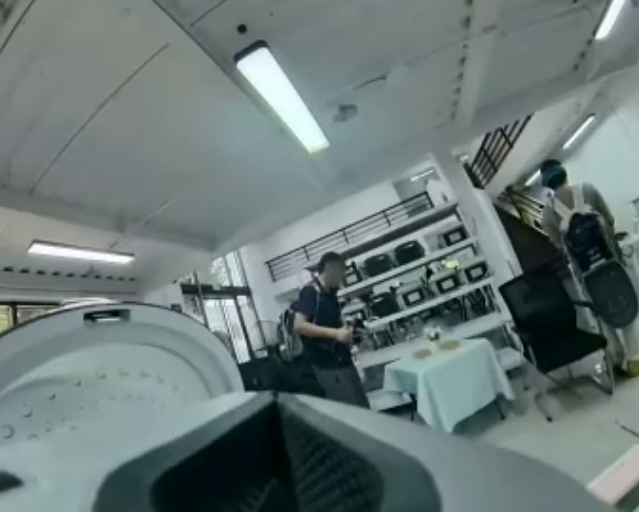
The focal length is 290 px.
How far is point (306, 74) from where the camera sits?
1927 millimetres

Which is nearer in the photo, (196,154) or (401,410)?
(196,154)

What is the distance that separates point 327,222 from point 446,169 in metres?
2.386

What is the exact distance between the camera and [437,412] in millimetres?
1706

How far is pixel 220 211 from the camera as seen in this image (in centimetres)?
333.6

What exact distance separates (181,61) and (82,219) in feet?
5.877

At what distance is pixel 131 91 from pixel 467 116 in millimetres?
3418

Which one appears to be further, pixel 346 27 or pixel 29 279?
pixel 29 279

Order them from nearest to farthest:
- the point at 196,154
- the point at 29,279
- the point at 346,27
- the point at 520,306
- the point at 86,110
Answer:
the point at 86,110
the point at 346,27
the point at 520,306
the point at 196,154
the point at 29,279

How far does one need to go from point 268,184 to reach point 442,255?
204.1cm

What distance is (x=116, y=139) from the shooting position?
5.584 feet

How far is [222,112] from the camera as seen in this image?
6.406 feet

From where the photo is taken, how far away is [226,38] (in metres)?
1.413

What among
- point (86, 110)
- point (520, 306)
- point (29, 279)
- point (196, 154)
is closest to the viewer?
point (86, 110)

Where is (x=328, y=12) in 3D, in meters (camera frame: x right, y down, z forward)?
(0.104, -1.530, 1.495)

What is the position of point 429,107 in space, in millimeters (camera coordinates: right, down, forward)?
(1227, -1606, 2877)

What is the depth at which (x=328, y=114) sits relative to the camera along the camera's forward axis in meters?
2.457

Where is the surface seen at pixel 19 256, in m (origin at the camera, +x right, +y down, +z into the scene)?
(-3.465, 0.008, 2.286)

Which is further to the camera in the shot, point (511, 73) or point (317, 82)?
point (511, 73)

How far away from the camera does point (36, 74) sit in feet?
3.186

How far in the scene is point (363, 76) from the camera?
214.9 cm

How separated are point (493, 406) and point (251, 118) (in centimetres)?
310.8

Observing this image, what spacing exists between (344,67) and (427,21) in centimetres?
73.8
